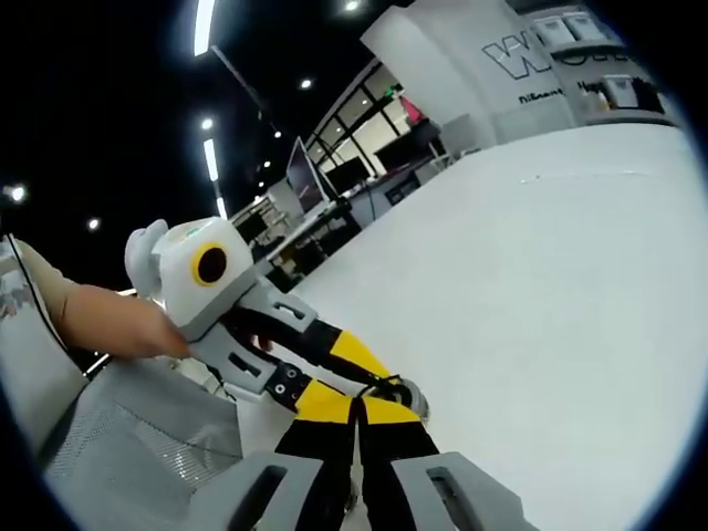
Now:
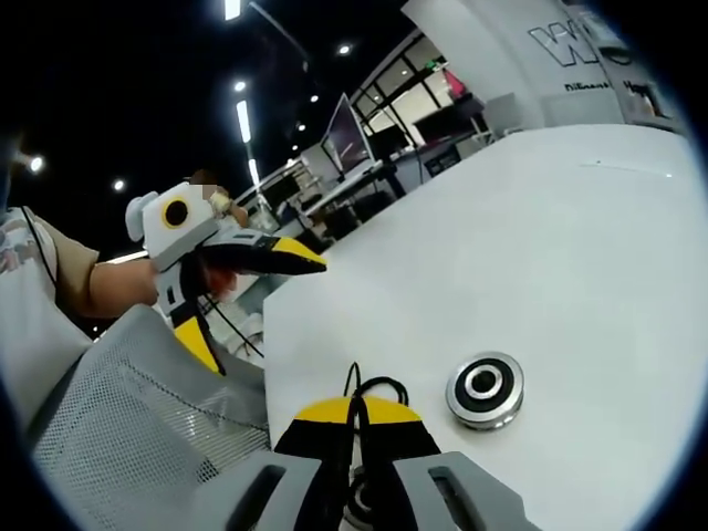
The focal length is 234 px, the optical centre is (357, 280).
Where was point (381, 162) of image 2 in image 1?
[334, 203]
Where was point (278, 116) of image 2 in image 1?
[240, 156]
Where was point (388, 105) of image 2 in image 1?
[350, 137]
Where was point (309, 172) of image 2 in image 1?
[275, 208]
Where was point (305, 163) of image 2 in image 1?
[272, 199]
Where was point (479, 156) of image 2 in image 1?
[430, 185]
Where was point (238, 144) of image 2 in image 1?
[206, 183]
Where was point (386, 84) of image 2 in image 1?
[347, 115]
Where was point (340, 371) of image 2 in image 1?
hidden
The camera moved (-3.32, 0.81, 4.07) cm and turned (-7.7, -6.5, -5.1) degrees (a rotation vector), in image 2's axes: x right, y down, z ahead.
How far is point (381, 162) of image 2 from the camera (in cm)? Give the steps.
In image 1: (334, 203)
Lens distortion: too large to triangulate
Depth by eye ≈ 57.8 cm
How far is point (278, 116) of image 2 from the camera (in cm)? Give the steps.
In image 1: (240, 156)
Lens distortion: too large to triangulate
Depth by eye ≈ 272.0 cm
